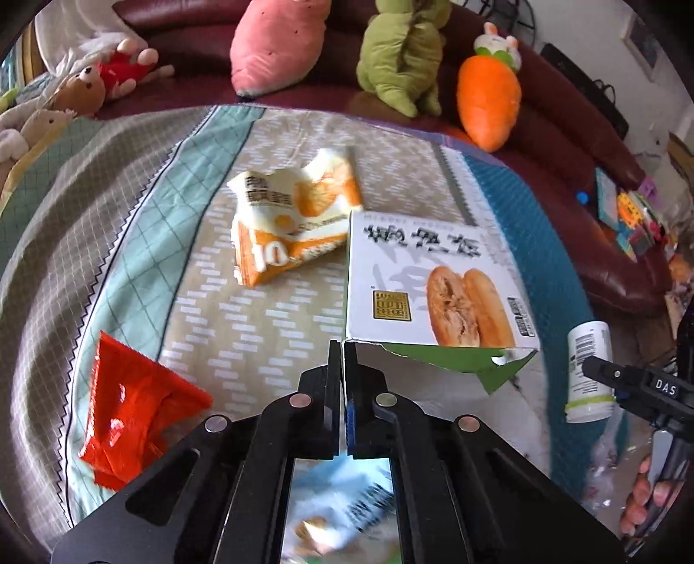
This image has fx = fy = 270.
**From the viewpoint of this shot, is the orange snack wrapper located at [295, 226] under 360 mm away? True or false? (Use "null" if it's out of view.)**
true

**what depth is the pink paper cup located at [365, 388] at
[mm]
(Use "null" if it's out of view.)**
null

**How far does pixel [234, 368] lie from the point of view of this shot, in mm?**
162

**I want to know how far the patterned tablecloth located at [217, 312] is from the camera. [mm]
(Use "null" if it's out of view.)**
179

